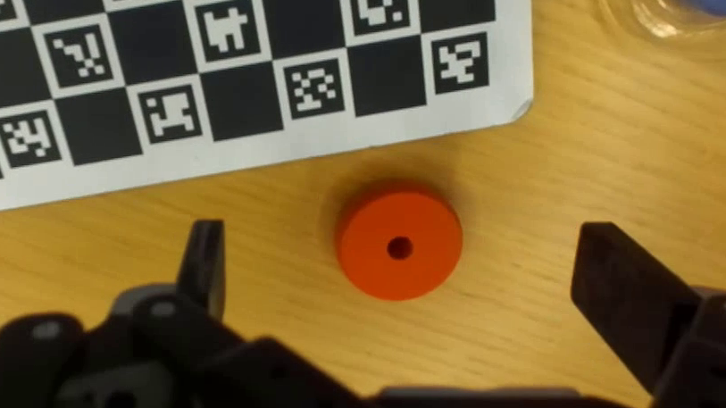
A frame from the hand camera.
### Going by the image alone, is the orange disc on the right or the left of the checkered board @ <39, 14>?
right

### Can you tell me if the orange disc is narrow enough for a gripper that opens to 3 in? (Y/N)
Y

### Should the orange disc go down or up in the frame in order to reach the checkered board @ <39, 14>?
up

